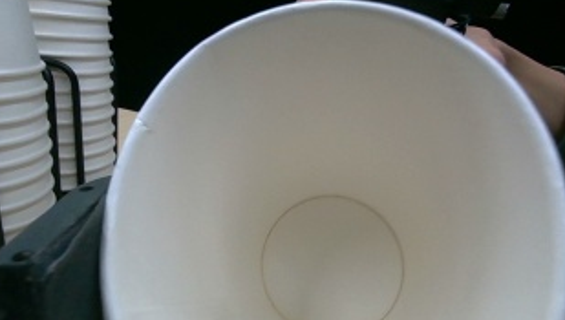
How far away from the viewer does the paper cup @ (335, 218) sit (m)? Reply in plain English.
Relative to the camera, the paper cup @ (335, 218) sits at a depth of 0.119 m.
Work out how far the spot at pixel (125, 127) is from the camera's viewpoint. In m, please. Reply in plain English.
The camera is separated from the spot at pixel (125, 127) by 0.547 m.
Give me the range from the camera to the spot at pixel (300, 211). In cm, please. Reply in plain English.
The depth of the spot at pixel (300, 211) is 12.2 cm.
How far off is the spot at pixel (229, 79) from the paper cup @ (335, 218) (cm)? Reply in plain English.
Straight-line distance, the paper cup @ (335, 218) to the spot at pixel (229, 79): 5.6 cm.
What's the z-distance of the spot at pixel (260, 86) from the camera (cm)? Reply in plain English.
The camera sees the spot at pixel (260, 86) at a depth of 8.7 cm.
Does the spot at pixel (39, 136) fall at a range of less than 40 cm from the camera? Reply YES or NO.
YES
